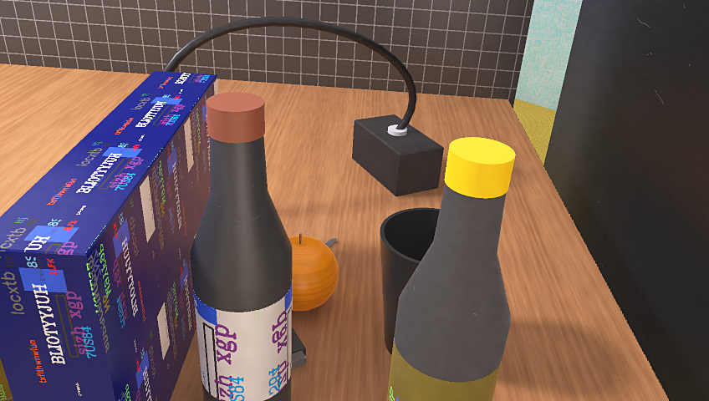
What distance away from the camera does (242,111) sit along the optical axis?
0.972 ft

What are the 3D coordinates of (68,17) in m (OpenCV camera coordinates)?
(-0.496, -0.317, 1.025)

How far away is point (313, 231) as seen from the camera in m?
0.633

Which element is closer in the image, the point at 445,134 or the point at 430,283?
the point at 430,283

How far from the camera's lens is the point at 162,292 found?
1.283ft

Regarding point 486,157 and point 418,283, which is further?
point 418,283

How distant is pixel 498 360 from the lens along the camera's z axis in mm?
308

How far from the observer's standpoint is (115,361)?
0.315 meters

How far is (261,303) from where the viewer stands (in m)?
0.340

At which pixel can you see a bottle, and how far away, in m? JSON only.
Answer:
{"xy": [457, 286], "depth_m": 0.285}

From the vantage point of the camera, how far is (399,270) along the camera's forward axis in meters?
0.421

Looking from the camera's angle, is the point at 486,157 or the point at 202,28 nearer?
the point at 486,157

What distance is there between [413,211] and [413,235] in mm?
21

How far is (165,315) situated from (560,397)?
0.298 metres

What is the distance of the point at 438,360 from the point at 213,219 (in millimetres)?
142

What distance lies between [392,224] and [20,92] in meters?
0.773

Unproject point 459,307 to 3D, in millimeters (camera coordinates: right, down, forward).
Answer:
(51, 52, 286)

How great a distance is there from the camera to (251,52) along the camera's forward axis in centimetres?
103.8
